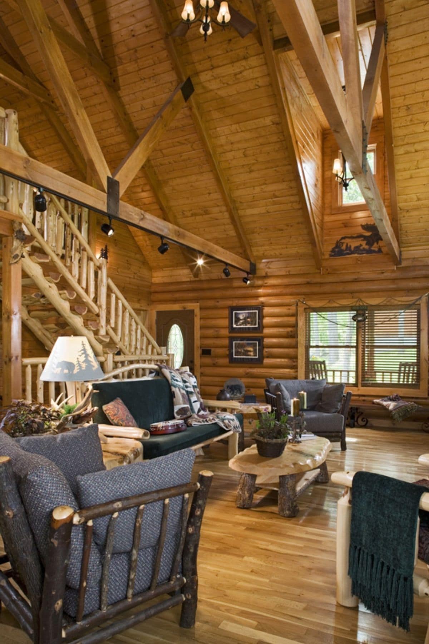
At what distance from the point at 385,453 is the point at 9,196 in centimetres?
572

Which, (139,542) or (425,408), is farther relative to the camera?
(425,408)

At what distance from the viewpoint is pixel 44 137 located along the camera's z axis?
845 cm

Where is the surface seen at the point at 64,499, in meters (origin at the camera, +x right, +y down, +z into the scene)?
(-0.57, 0.68, 1.75)

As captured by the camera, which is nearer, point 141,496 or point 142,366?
point 141,496

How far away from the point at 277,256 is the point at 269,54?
3.88 metres

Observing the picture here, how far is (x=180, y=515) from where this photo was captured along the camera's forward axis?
214 cm

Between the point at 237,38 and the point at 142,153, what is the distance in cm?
217

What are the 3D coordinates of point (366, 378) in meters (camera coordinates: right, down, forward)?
(2.86, 1.05, 8.59)

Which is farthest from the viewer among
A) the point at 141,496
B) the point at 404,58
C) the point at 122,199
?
the point at 122,199

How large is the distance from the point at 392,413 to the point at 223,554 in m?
5.13

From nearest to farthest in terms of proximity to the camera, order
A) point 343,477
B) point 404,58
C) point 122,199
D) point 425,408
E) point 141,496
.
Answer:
point 141,496, point 343,477, point 404,58, point 425,408, point 122,199

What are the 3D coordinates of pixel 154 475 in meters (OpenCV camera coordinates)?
(-0.26, 0.68, 2.02)

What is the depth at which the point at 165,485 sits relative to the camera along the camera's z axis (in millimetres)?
2055

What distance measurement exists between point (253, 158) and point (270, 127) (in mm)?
644

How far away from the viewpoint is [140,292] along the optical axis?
1025cm

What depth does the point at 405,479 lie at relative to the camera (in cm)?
485

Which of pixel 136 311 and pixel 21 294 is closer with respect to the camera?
pixel 21 294

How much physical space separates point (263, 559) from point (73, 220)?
6089 mm

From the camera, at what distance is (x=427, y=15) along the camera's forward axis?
5.62 m

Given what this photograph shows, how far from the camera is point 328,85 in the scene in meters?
3.46

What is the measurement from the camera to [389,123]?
6.43 m

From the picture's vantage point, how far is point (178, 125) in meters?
7.56
